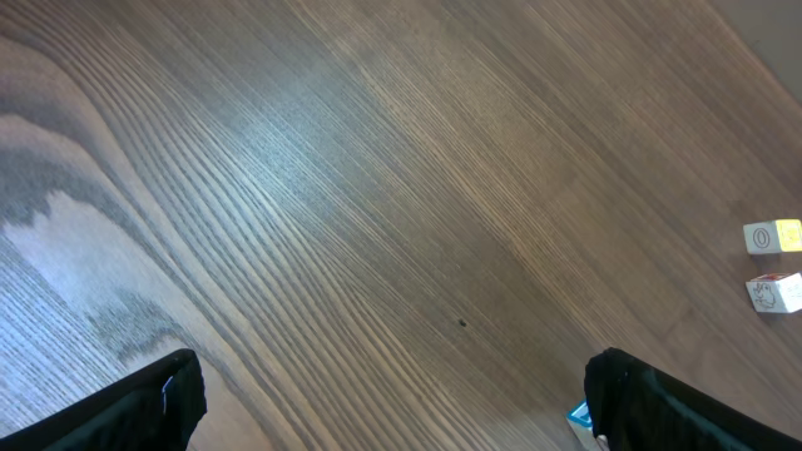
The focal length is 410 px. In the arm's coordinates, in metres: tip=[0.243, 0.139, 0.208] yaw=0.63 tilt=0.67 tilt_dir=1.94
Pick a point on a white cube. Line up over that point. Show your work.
White cube: pixel (775, 288)
Spot straight below the gripper: (342, 324)
Gap right in the image ≈ 0.389 m
Gap up in the image ≈ 0.031 m
Image right, in the arm's axes = (cos(yaw), sin(yaw)) = (cos(0.63), sin(0.63)) = (0.808, 0.589)
Image up, in the arm's axes = (-sin(yaw), cos(yaw)) = (-0.589, 0.808)
Move = gap right × image right + gap up × image up = 0.389 × (0.808, 0.589) + 0.031 × (-0.589, 0.808) = (0.296, 0.254) m
Goal = tip + move = (0.243, 0.139) + (0.296, 0.254) = (0.539, 0.393) m
Distance to move = √(0.296² + 0.254²) = 0.390 m
Already lined up (within 0.02 m)? 0.390 ≥ 0.02, so no
